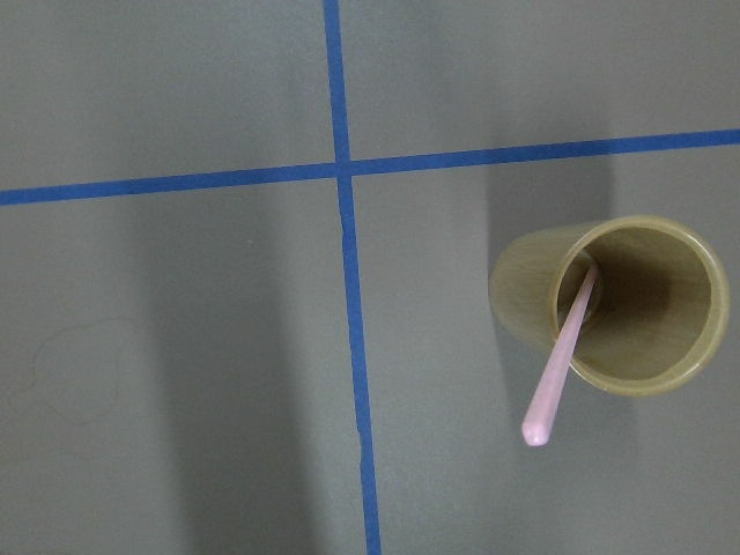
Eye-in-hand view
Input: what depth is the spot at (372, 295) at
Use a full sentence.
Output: The distance between the lens and the spot at (372, 295) is 370 mm.
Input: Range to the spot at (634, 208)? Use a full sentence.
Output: Seen from the camera, the spot at (634, 208) lies at a depth of 367 mm.
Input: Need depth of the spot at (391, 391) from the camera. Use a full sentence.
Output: Looking through the camera, the spot at (391, 391) is about 374 mm away.
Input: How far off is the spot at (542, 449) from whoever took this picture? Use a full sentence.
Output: Along the camera's viewing axis, the spot at (542, 449) is 377 mm out.
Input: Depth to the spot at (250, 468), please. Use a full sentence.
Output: The spot at (250, 468) sits 378 mm from the camera.
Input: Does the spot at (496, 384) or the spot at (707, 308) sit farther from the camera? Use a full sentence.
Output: Seen from the camera, of the spot at (496, 384) and the spot at (707, 308) the further one is the spot at (496, 384).
